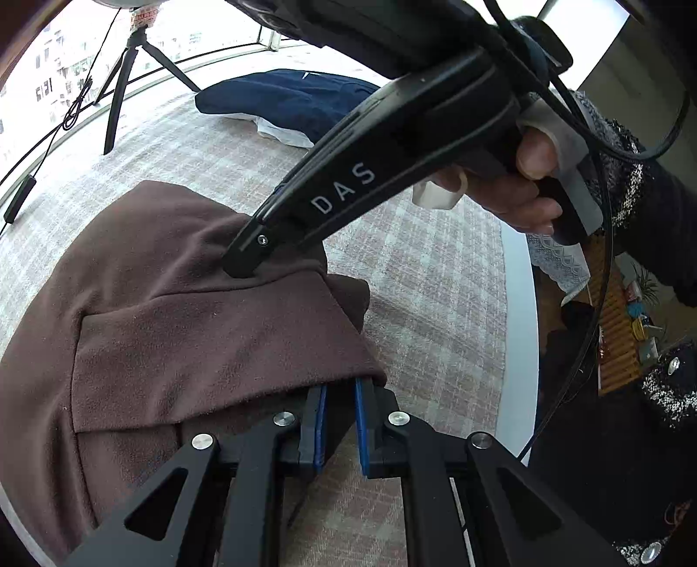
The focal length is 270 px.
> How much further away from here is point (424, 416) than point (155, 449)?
approximately 8.2 centimeters
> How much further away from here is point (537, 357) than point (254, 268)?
approximately 10.4 centimeters
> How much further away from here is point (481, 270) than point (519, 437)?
approximately 7.4 centimeters
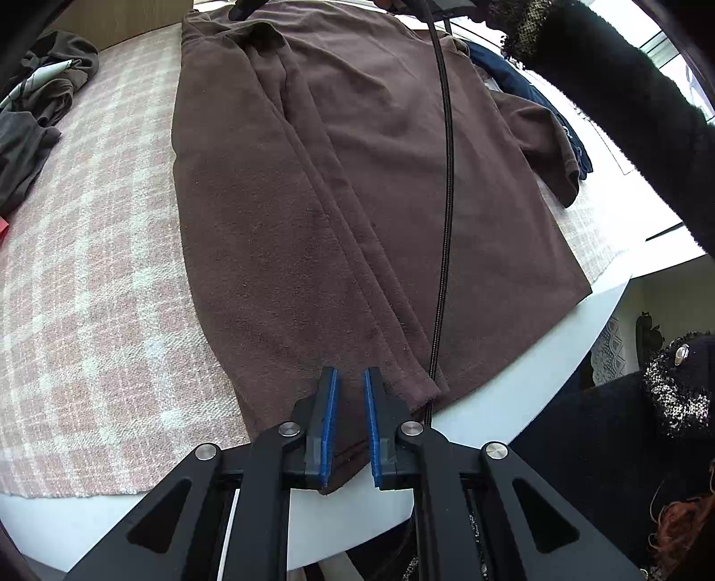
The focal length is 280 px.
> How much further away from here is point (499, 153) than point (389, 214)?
approximately 6.0 centimeters
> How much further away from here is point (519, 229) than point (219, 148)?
approximately 8.6 centimeters
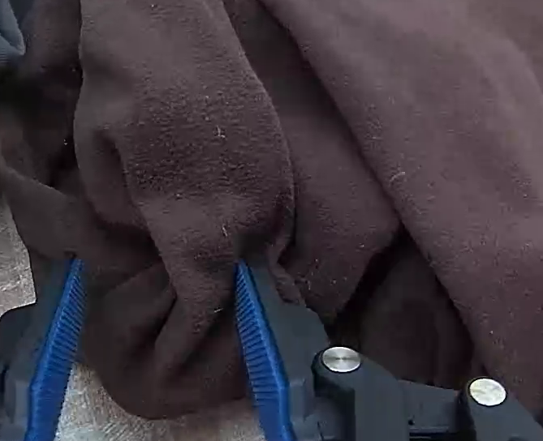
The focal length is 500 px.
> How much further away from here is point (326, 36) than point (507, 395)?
approximately 5.2 centimeters
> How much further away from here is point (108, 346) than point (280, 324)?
approximately 2.8 centimeters
